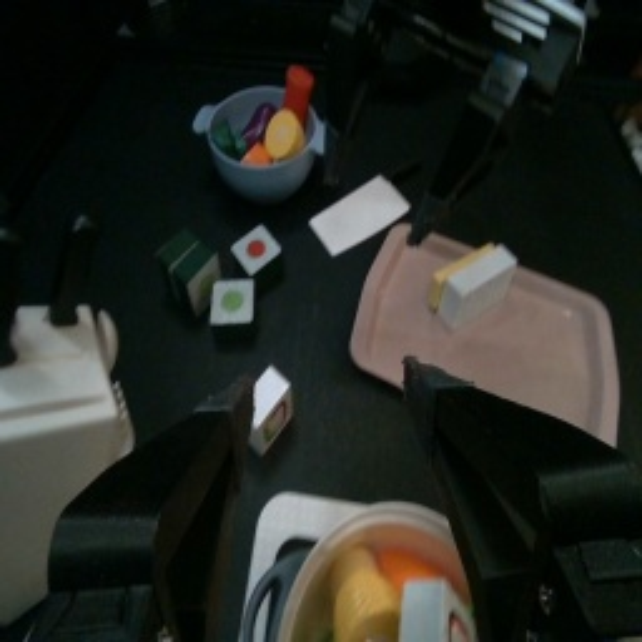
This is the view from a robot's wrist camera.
The white card near x=359, y=216 has a depth from the camera of 0.420 meters.
Point x=91, y=568 and point x=66, y=374 differ in depth, and the closer of them is point x=91, y=568.
Comparing point x=226, y=53 with point x=337, y=430, the nearer to the camera is point x=337, y=430.
Of point x=94, y=369 and point x=495, y=199, the camera is closer to point x=94, y=369.
Relative to the camera, point x=53, y=179 sits at a depth of 0.442 meters.
In the real scene, point x=226, y=53 and the white card near x=359, y=216 are separated by 0.316 meters, point to point.
Point x=53, y=179 and point x=337, y=430 are 0.391 meters apart.
